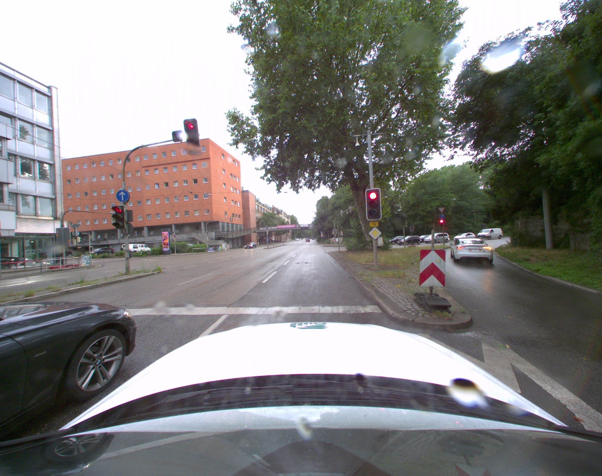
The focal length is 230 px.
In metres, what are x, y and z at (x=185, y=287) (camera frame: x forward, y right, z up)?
(7.79, -4.14, -1.73)

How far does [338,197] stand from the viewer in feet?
193

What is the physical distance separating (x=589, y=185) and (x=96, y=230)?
8663 cm

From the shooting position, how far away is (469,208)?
60.1 metres

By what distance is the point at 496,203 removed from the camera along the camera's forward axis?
2125 centimetres

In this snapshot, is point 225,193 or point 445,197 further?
point 225,193

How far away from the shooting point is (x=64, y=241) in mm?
18897

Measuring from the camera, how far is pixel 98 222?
6183 cm

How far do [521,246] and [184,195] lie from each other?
63.7m

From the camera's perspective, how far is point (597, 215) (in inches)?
364

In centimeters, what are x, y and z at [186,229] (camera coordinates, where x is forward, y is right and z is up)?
(6140, -3225, 199)

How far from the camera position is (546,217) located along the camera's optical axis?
15224 millimetres

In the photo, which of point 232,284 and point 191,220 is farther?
point 191,220

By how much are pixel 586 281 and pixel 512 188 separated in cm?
1500

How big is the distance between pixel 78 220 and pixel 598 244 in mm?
92757

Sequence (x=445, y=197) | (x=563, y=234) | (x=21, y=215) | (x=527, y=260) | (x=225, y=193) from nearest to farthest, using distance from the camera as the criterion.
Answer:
1. (x=527, y=260)
2. (x=563, y=234)
3. (x=21, y=215)
4. (x=445, y=197)
5. (x=225, y=193)

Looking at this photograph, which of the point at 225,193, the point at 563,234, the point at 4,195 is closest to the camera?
the point at 563,234

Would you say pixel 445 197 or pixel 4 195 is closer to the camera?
pixel 4 195

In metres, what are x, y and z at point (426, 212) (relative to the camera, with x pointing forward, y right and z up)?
(53.52, 28.91, 5.71)

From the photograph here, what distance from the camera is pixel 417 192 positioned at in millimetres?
55751

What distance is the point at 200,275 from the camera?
1036 centimetres

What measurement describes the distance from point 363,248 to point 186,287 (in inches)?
674

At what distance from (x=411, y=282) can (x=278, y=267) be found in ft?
24.6
